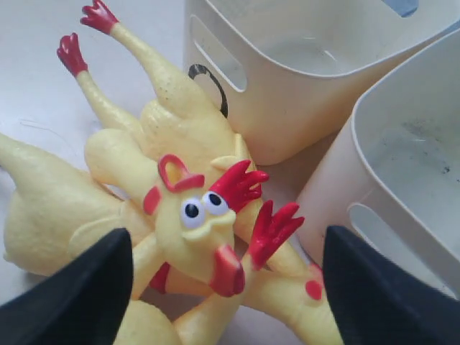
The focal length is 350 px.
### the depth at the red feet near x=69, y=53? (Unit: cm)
The red feet near x=69, y=53 sits about 31.5 centimeters away.

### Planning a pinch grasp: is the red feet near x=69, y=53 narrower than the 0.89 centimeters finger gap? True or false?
false

